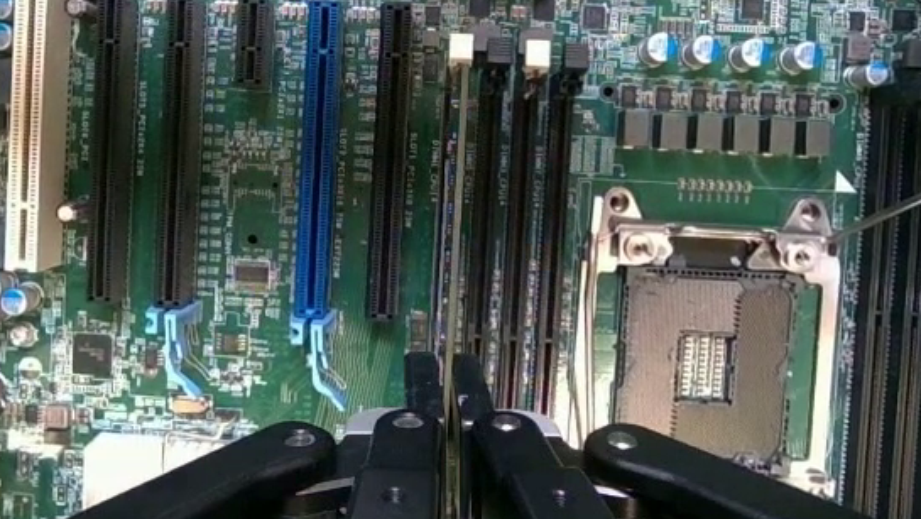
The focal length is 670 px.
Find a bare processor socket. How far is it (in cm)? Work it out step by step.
Pixel: (712, 347)
Edge pixels: (576, 332), (834, 344)
Size in the image = sqrt((834 - 576)^2 + (344 - 332)^2) = 258 px
Real size: about 7.6 cm
Distance from the camera = focal length * real size / size in the image = 670 * 7.6 / 258 = 19.7 cm
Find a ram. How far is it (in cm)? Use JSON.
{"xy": [445, 279], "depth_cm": 19.6}
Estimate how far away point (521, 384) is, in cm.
19.5
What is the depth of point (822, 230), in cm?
19.4
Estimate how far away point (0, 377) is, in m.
0.20
